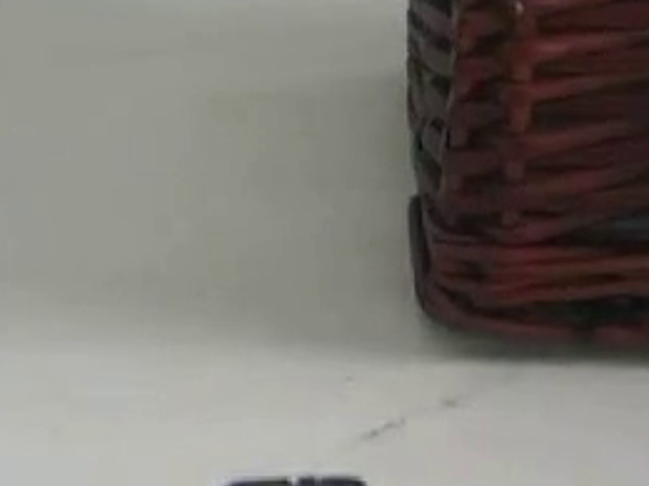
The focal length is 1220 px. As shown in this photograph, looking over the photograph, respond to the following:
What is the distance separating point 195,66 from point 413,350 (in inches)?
9.46

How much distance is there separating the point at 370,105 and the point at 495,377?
0.190 meters

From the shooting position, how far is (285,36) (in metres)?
0.616

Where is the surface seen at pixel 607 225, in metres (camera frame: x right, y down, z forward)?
(0.089, -0.006, 0.392)

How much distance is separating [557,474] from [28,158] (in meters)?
0.279

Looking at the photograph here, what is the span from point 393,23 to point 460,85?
0.256m

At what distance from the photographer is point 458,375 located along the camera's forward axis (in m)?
0.399

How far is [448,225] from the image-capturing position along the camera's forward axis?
15.71 inches

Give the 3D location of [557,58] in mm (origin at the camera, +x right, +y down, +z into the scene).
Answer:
(68, -54, 361)

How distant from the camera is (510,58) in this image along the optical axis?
36.0 cm

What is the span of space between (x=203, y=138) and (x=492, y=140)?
7.39 inches

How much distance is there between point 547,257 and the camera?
393 mm

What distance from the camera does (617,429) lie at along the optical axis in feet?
1.233

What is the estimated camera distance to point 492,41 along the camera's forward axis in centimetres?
36.3

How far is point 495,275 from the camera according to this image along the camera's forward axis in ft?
1.300

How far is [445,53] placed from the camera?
389mm

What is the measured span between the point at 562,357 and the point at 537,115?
0.082 meters

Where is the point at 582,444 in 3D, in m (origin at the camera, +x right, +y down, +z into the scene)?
(0.077, 0.061, 0.372)
